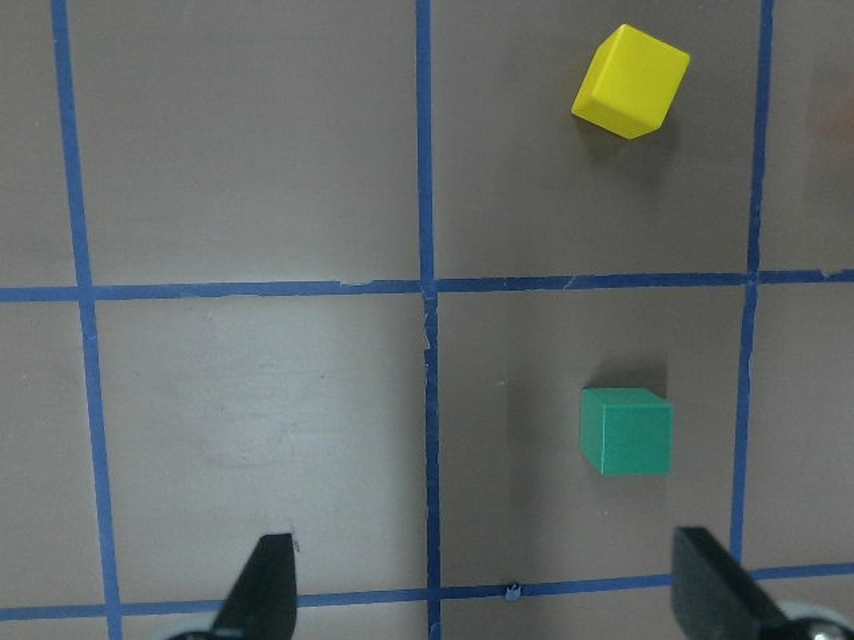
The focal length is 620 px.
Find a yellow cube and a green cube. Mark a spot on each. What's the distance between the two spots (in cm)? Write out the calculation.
Yellow cube: at (635, 72), depth ≈ 38.7 cm
Green cube: at (627, 423), depth ≈ 41.8 cm
Offset in the image plane ≈ 22.5 cm
Depth offset = 41.8 - 38.7 = 3.1 cm
Straight-line distance = √(offset in the image plane² + depth offset²) = √(22.5² + 3.1²) = 22.7 cm
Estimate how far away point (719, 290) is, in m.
0.461
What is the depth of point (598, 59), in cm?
41.0
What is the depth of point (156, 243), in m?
0.429
